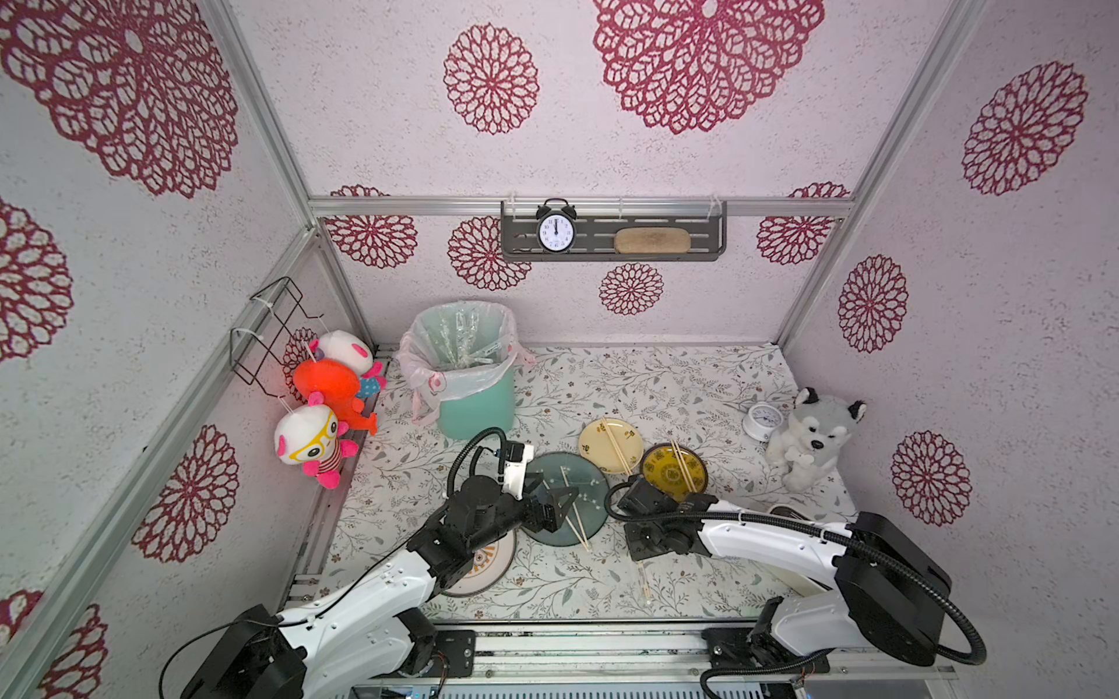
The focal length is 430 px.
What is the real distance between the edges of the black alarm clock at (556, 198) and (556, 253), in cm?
11.9
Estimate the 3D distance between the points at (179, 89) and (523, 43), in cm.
53.4
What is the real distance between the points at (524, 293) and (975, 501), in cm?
98.9
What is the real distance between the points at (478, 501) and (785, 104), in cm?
90.1
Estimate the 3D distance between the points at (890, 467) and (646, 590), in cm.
56.2
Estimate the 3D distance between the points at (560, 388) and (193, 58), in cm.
90.0
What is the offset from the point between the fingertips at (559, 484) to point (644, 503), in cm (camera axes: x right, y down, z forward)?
13.2, 0.6, -10.6
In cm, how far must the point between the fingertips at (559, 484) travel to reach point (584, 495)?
17.5
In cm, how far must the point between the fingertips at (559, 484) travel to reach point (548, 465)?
19.9
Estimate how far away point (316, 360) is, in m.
0.898
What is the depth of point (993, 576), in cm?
68.0
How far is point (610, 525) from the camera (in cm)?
90.1
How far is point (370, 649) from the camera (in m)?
0.577
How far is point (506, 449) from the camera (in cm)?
69.4
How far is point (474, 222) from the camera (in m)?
0.996
